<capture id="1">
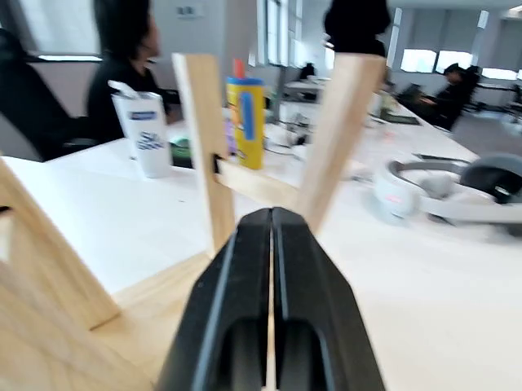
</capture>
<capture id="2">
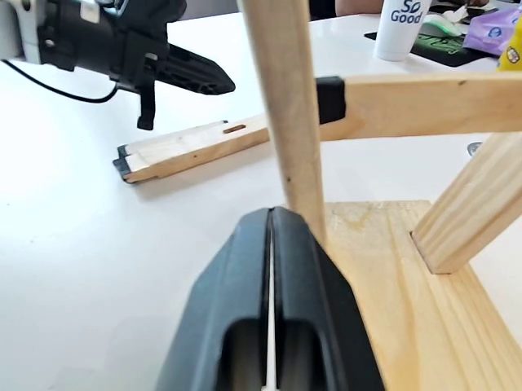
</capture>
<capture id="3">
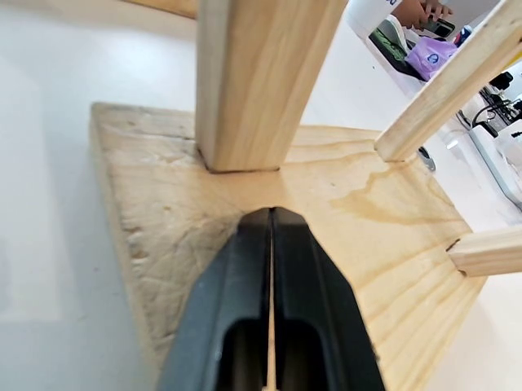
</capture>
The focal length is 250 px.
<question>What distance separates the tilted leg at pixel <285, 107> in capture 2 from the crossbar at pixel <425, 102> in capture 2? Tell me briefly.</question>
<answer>Straight line: 6.5 centimetres.</answer>
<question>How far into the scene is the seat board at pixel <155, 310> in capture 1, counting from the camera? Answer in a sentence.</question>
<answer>The seat board at pixel <155, 310> in capture 1 sits about 26.3 centimetres away.</answer>
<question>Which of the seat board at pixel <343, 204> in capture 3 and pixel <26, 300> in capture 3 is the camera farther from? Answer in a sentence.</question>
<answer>The seat board at pixel <343, 204> in capture 3 sits farther back.</answer>
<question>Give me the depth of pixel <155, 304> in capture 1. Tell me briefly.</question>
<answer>Estimated at 26.9 centimetres.</answer>
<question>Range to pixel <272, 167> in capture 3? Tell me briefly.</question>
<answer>Looks like 12.0 centimetres.</answer>
